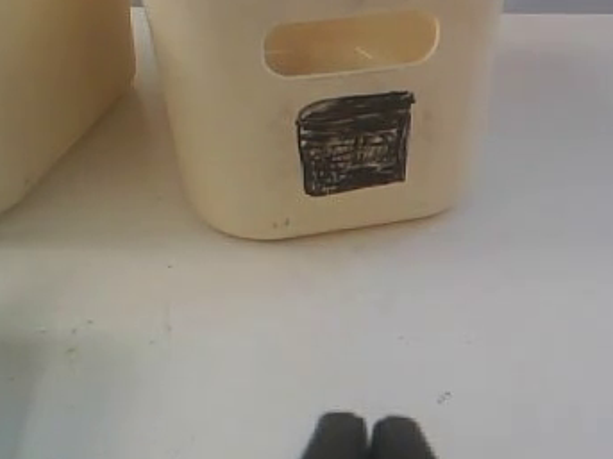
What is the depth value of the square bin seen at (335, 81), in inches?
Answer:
15.6
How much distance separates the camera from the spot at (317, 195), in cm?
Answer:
44.0
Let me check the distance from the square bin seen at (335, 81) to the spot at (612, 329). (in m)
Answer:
0.166
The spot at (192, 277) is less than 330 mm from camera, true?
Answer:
No.
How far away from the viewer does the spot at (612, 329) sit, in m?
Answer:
0.384
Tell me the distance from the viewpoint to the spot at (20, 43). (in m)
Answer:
0.453
